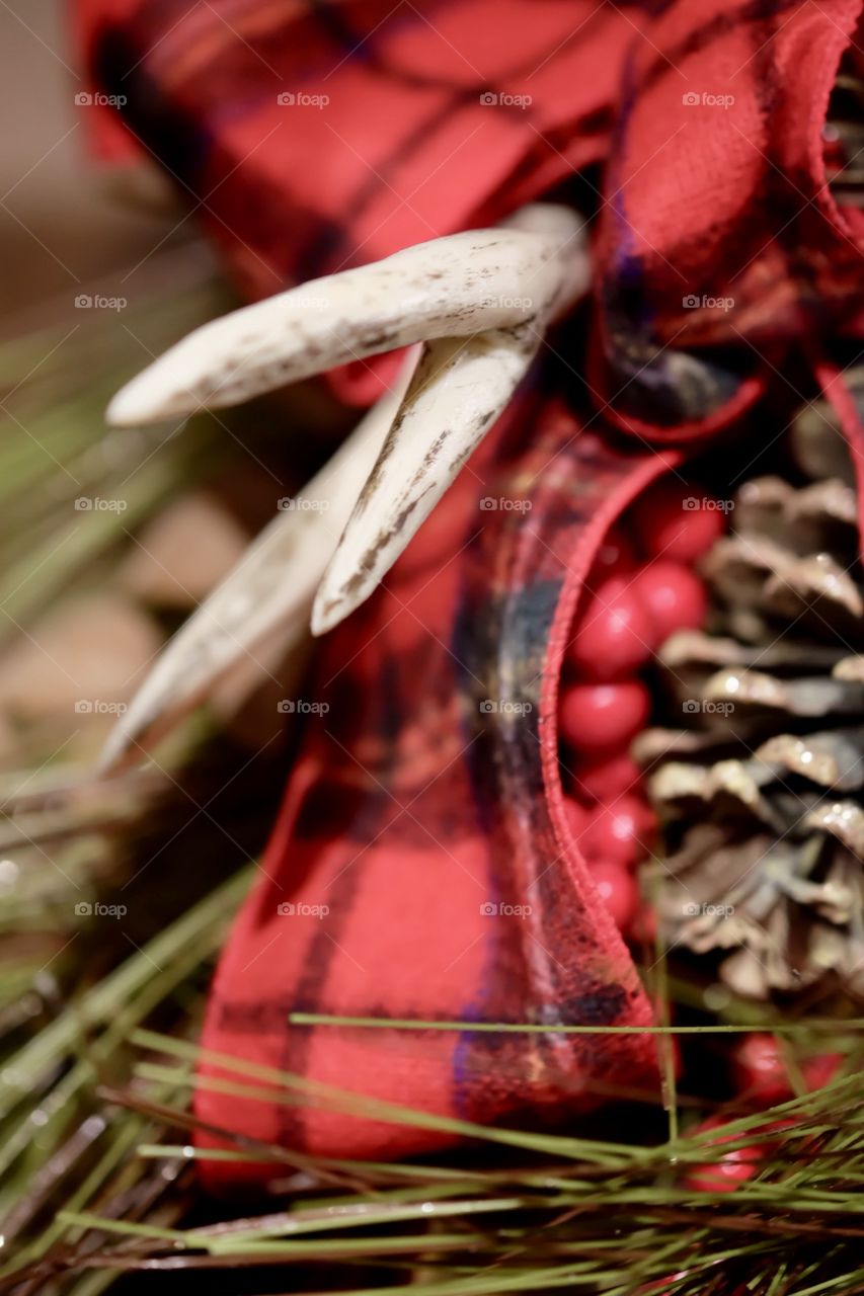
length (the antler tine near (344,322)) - 2.0 inches.
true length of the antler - 3.2 inches.
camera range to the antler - 6.9 inches.
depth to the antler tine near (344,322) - 6.6 inches.
